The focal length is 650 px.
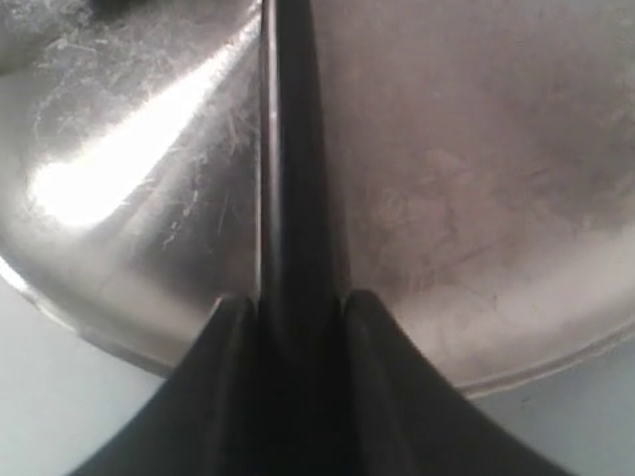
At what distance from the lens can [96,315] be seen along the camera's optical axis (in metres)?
0.161

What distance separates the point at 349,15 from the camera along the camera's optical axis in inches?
6.92

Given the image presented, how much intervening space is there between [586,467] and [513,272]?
4.6 centimetres

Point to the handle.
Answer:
[296,176]

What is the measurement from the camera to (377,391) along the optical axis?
0.292ft

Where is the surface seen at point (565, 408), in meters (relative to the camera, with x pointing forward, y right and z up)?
(0.159, 0.057, -0.039)

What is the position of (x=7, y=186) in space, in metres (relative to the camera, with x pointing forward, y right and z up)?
(0.170, -0.082, 0.014)

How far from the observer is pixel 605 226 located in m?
0.161

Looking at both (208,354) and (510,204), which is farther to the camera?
(510,204)

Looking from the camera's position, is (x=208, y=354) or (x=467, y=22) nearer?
(x=208, y=354)

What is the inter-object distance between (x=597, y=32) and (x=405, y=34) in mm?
49

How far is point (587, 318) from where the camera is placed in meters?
0.156

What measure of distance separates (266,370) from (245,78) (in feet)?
0.282

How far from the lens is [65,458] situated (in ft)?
0.538

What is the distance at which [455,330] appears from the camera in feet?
0.515

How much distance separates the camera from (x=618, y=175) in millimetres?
163
